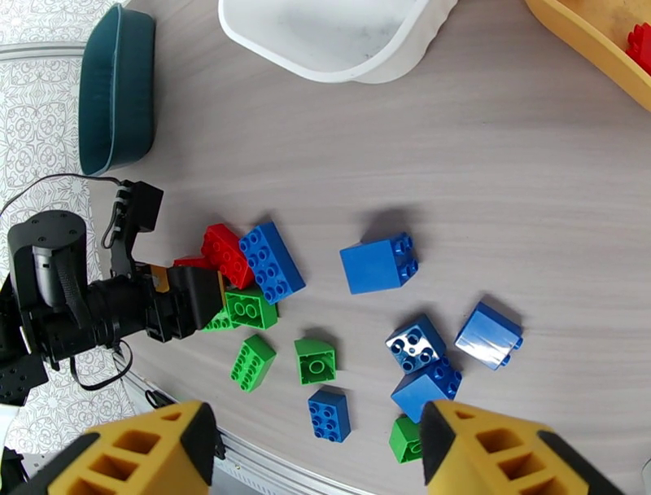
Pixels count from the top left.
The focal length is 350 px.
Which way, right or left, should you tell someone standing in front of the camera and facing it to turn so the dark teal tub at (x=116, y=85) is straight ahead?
right
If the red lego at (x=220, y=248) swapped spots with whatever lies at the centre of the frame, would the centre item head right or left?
left
